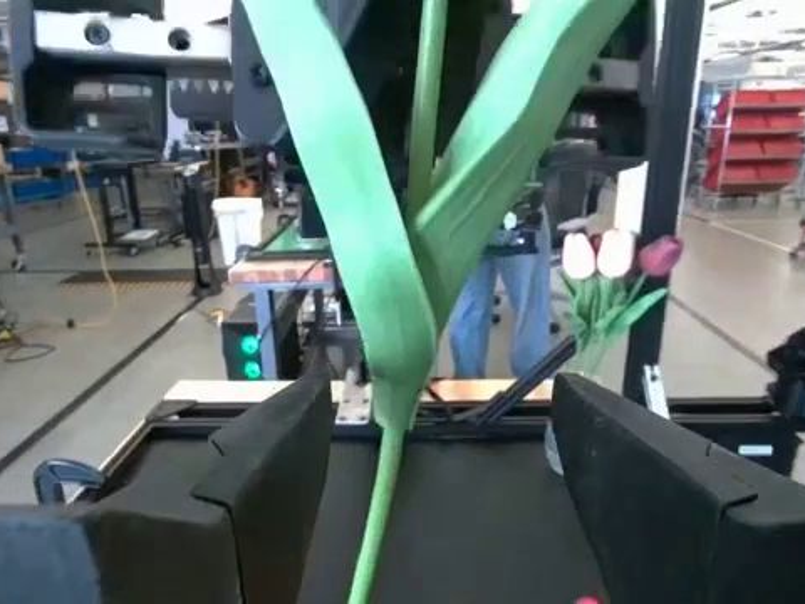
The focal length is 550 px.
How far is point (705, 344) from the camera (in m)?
3.065
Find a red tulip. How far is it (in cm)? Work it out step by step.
Position in the image: (658, 257)
Edge pixels: (643, 273), (677, 238)
Size in pixels = √((677 - 643)² + (273 - 238)²) = 49 px
Physical size ≈ 4.6 cm
Depth = focal length · physical size / size in pixels = 550 · 4.6 / 49 = 51.6 cm
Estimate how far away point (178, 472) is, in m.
0.065
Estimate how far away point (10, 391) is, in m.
2.901
